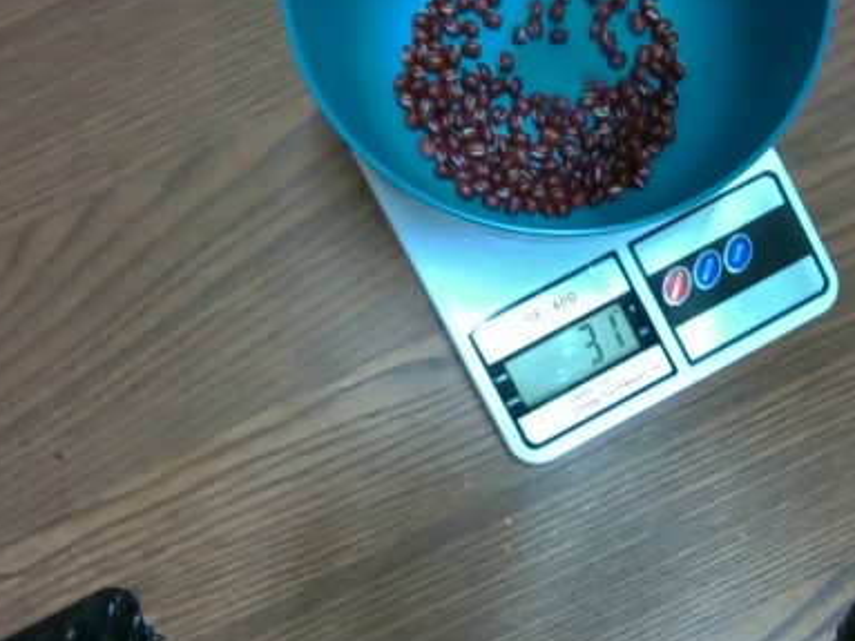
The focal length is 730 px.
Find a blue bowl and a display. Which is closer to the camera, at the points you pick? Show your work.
Blue bowl: at (751, 16), depth ≈ 25.7 cm
Display: at (581, 351), depth ≈ 29.1 cm
Compare the depths: 25.7 < 29.1
Answer: blue bowl
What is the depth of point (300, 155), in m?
0.316
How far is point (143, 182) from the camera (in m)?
0.314
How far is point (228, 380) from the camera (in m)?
0.306
